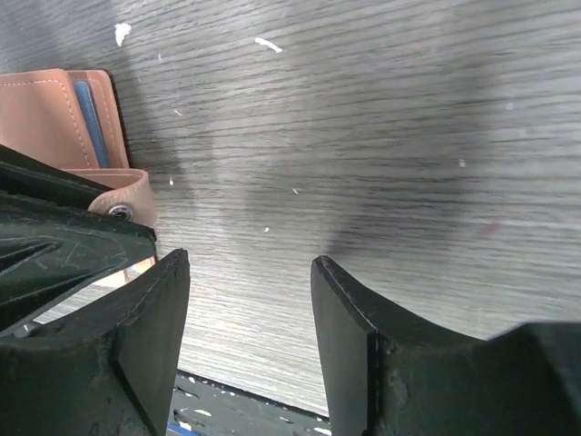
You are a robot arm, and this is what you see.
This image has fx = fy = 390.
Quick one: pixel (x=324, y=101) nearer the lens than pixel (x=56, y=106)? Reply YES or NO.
YES

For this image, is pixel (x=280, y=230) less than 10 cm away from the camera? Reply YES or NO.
NO

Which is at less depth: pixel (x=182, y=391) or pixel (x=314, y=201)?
pixel (x=314, y=201)

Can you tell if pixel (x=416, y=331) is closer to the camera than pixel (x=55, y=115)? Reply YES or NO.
YES

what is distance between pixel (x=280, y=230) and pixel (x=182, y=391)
16.3 cm

